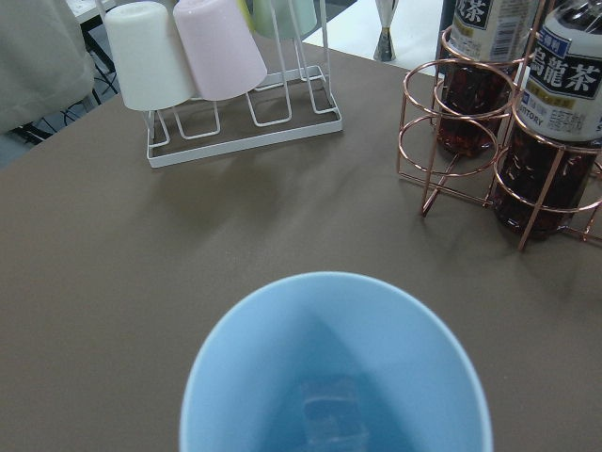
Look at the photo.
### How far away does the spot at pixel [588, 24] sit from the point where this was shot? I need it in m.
Roughly 0.260 m.

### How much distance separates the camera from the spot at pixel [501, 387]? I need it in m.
Roughly 0.304 m.

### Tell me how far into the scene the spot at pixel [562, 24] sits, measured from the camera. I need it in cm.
Roughly 27.0 cm.

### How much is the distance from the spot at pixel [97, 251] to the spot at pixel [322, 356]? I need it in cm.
Roughly 33.1 cm.

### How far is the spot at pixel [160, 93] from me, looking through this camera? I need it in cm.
Roughly 41.7 cm.

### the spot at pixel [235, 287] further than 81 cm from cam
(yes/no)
No.

